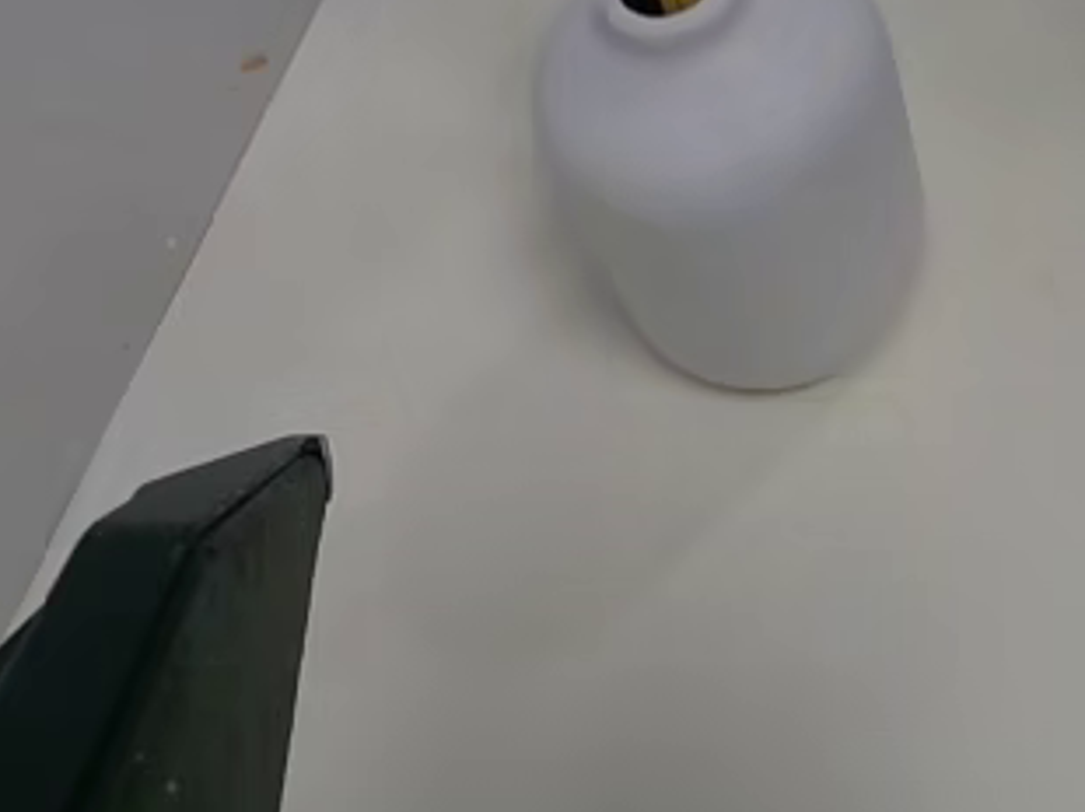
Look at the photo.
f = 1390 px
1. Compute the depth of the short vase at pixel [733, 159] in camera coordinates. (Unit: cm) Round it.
Roughly 24 cm
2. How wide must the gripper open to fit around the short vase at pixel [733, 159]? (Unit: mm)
Roughly 70 mm
